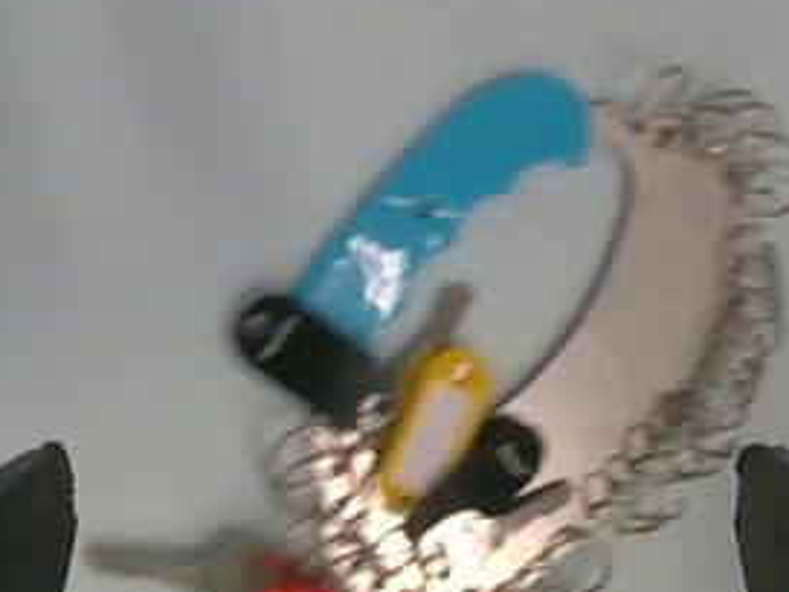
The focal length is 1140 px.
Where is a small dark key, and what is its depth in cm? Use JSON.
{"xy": [291, 346], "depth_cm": 29.6}
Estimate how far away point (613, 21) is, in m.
0.330
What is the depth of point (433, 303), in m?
0.317
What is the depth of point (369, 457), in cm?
31.4
